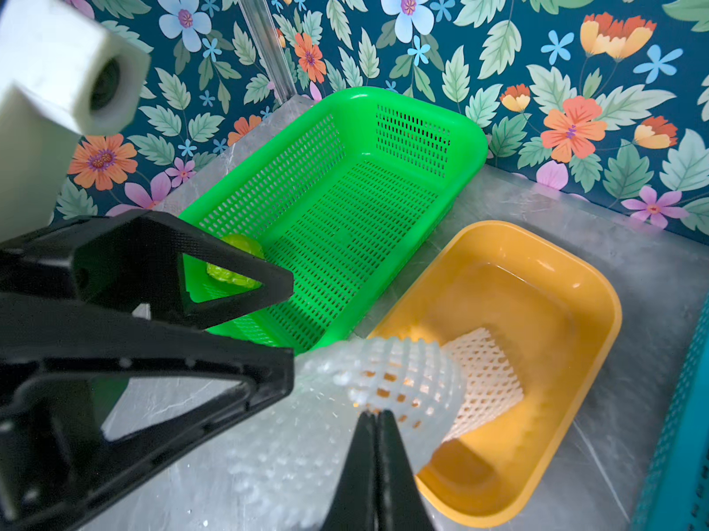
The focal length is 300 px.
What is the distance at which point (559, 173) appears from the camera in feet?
1.30

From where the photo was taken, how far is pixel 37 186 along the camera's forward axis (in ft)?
0.34

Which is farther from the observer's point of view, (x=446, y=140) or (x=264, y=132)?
(x=264, y=132)

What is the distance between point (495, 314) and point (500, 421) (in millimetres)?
104

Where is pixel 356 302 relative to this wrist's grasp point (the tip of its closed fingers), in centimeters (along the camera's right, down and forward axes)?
(-0.2, -1.7, 17.5)

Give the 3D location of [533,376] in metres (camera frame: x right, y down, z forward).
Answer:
(0.182, 0.105, 0.296)

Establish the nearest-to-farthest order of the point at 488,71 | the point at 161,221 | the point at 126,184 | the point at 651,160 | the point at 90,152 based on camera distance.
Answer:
the point at 161,221 → the point at 651,160 → the point at 488,71 → the point at 90,152 → the point at 126,184

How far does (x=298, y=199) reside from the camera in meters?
0.47

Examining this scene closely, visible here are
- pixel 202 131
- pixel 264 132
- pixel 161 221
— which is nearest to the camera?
pixel 161 221

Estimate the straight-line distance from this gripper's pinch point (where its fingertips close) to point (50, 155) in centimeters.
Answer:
13.2

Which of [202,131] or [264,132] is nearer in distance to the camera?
[202,131]

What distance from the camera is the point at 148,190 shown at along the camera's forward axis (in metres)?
0.62

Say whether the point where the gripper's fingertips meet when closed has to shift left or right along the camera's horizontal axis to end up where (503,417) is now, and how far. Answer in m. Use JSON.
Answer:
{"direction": "right", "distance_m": 0.140}

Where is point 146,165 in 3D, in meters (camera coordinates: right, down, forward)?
(-0.402, -0.183, 0.593)

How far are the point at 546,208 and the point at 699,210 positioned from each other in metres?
0.15

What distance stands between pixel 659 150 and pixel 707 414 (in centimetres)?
26.0

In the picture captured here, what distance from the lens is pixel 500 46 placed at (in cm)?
34.5

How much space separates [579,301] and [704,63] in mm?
219

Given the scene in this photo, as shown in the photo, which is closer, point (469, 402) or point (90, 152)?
point (469, 402)

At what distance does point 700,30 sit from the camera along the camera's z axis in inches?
9.04

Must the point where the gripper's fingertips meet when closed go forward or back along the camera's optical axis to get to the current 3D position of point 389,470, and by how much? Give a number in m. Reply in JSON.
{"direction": "back", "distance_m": 0.031}

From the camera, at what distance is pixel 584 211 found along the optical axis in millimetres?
384

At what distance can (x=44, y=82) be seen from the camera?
3.29 inches

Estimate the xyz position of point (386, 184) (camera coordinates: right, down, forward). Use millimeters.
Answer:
(53, -122, 476)

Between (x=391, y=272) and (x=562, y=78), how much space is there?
0.939 feet

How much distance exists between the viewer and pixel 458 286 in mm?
358

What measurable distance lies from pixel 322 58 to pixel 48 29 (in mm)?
580
